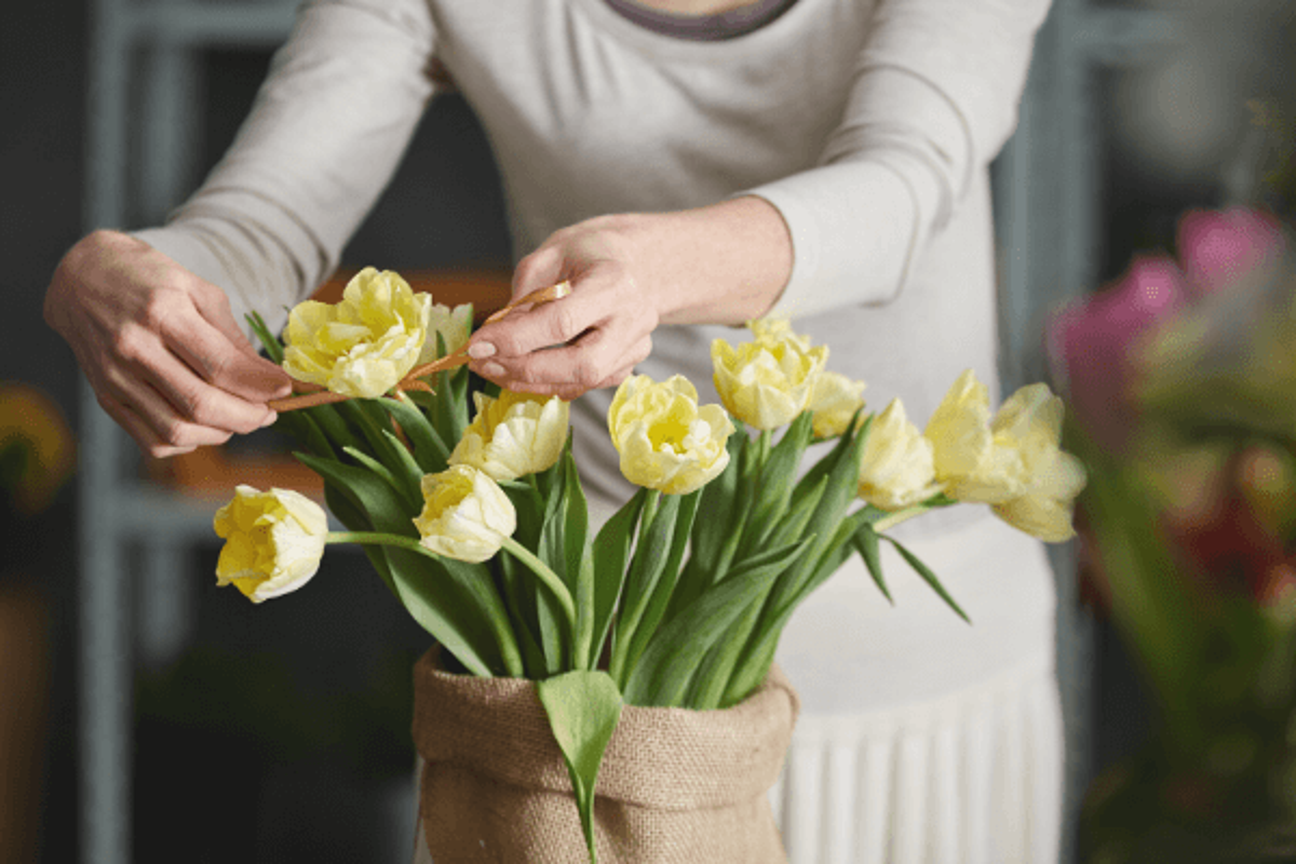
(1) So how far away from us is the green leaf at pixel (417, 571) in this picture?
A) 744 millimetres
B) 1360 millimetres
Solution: A
